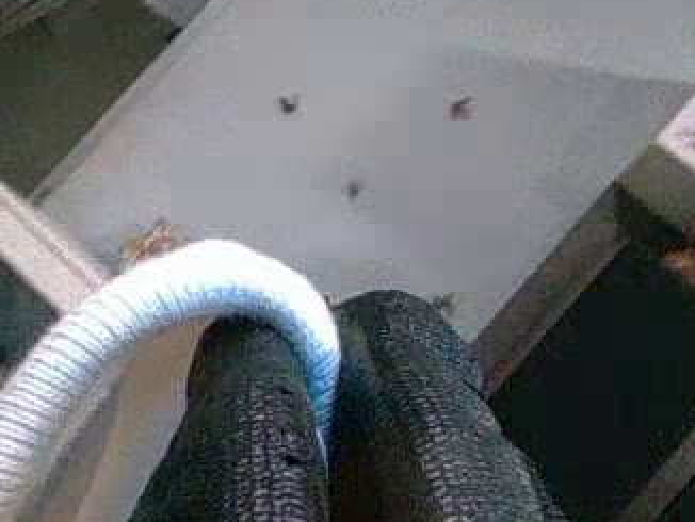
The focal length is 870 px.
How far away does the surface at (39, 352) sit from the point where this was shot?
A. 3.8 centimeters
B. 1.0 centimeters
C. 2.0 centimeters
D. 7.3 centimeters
D. 7.3 centimeters

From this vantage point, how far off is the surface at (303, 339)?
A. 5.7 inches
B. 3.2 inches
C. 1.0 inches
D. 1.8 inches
B. 3.2 inches

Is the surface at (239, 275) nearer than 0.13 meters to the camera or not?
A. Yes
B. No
A. Yes

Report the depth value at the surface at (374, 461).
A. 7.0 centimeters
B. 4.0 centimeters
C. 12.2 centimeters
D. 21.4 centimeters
A. 7.0 centimeters

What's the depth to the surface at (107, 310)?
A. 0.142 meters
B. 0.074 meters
B. 0.074 meters

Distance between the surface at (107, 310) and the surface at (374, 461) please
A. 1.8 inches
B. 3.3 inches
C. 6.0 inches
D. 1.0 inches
D. 1.0 inches

